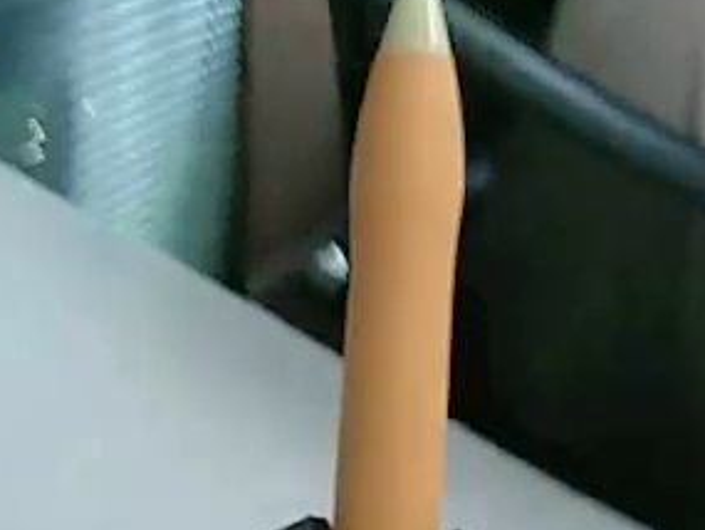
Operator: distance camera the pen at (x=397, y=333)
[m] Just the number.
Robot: 0.13
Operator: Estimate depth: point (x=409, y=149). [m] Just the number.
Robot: 0.13
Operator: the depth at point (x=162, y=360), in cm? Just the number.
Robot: 57
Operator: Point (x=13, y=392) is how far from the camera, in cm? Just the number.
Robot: 54
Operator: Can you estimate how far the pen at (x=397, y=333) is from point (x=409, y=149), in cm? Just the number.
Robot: 2
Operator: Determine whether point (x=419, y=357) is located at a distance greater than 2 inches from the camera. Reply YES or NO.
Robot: YES
